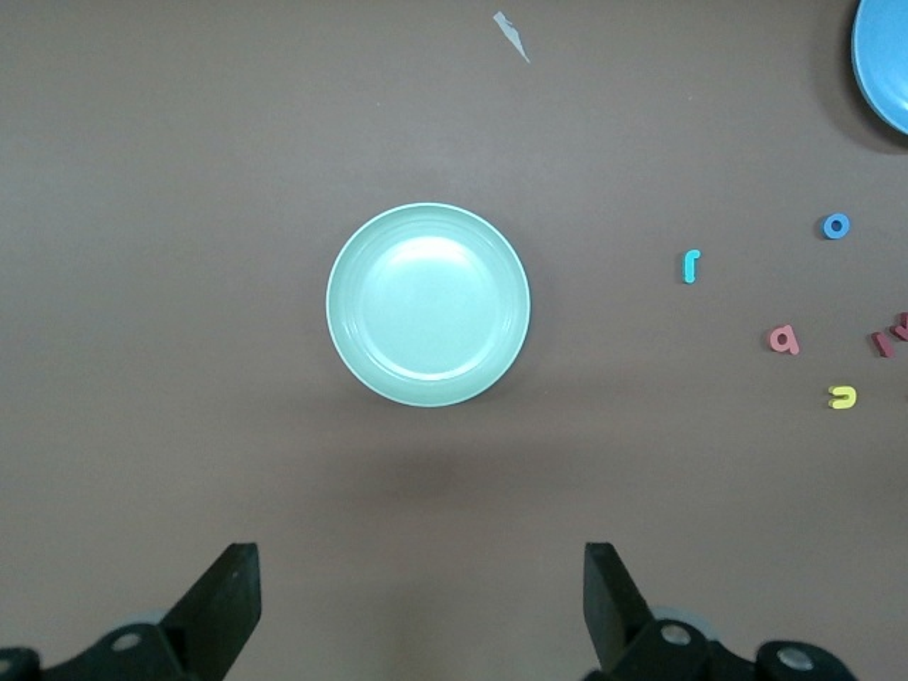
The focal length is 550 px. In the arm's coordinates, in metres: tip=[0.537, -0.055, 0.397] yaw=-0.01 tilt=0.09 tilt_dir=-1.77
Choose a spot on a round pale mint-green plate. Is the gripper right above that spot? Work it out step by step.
Round pale mint-green plate: at (427, 304)
Spot straight below the gripper: (454, 340)
Gap right in the image ≈ -0.026 m
Gap up in the image ≈ 0.037 m
Image right, in the arm's axes = (cos(yaw), sin(yaw)) = (cos(-0.01), sin(-0.01)) = (1.000, -0.010)
Image up, in the arm's axes = (-sin(yaw), cos(yaw)) = (0.010, 1.000)
Move = gap right × image right + gap up × image up = -0.026 × (1.000, -0.010) + 0.037 × (0.010, 1.000) = (-0.026, 0.037) m
Goal = tip + move = (0.537, -0.055) + (-0.026, 0.037) = (0.511, -0.018) m
Length of the move = √((-0.026)² + 0.037²) = 0.045 m
Lined up (within 0.02 m)? 0.045 ≥ 0.02, so no
